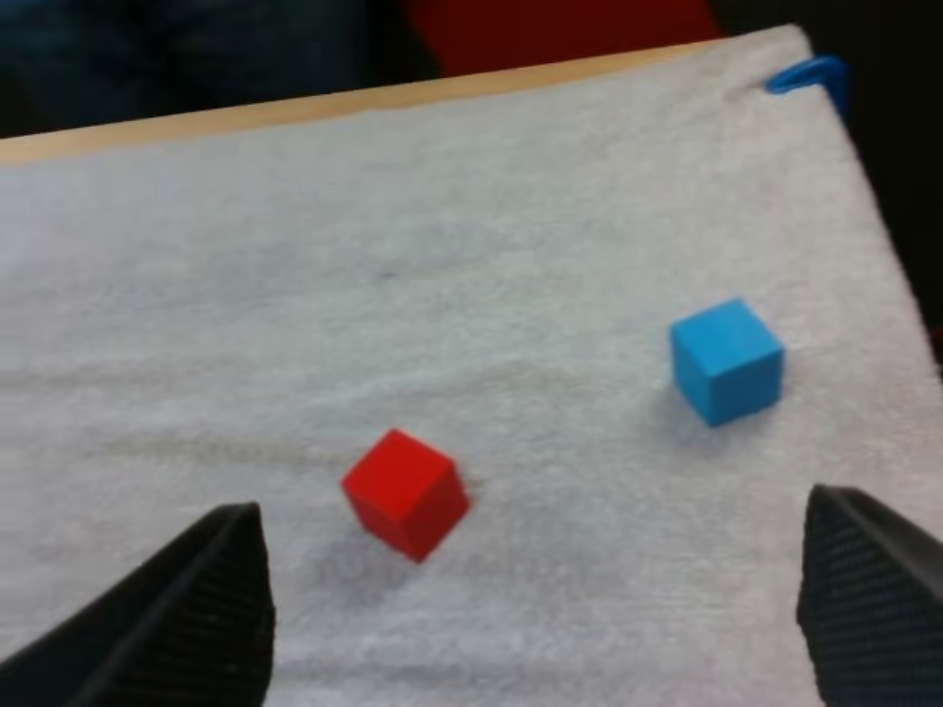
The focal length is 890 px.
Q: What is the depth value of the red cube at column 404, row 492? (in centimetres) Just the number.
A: 38.9
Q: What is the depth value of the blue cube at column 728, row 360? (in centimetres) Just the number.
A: 39.8
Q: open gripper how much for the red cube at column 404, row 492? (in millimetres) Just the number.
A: 51
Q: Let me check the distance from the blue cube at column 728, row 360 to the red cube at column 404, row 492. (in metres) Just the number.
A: 0.154
